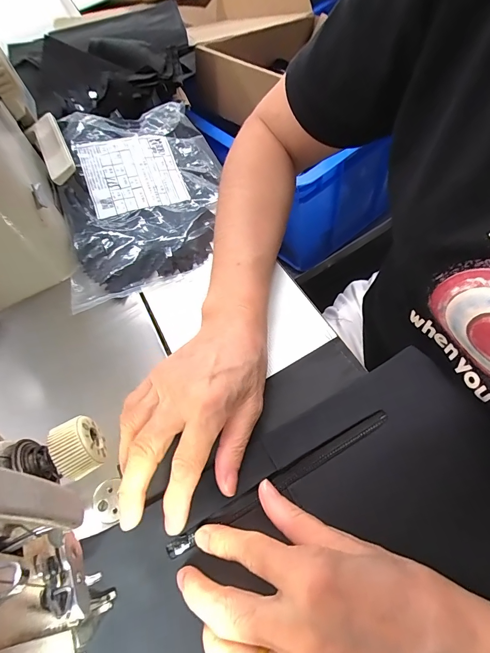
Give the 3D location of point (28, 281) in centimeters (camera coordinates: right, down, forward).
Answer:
(-20.2, -4.2, 32.5)

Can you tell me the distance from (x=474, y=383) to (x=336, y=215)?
379 millimetres

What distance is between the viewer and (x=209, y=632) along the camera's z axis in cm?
16.6

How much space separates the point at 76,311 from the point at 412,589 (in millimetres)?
283

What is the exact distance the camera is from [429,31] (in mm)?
197

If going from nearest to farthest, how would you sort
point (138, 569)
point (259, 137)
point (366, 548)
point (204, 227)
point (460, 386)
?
point (366, 548)
point (138, 569)
point (460, 386)
point (259, 137)
point (204, 227)

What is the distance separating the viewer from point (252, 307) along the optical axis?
0.25 meters

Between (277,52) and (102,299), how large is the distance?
619mm

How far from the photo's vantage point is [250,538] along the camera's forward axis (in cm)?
18.5

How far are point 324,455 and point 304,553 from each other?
0.225ft

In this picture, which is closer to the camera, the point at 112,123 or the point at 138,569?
the point at 138,569

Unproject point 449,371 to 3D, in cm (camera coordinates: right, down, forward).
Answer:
(15.6, 3.4, 26.6)

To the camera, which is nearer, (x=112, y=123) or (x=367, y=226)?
(x=112, y=123)

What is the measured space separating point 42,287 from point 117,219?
3.89 inches

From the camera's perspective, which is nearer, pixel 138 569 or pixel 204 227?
pixel 138 569

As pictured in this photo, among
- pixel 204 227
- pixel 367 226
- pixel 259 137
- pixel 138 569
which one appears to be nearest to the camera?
pixel 138 569

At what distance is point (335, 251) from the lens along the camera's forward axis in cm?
63.0

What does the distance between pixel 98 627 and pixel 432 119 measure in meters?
0.36

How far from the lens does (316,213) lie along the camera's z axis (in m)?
0.52

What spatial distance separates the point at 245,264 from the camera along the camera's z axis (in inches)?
10.45

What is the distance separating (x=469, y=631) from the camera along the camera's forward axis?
0.463ft

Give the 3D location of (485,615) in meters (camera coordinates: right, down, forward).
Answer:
(0.102, 0.122, 0.147)

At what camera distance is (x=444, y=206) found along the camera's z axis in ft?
0.67
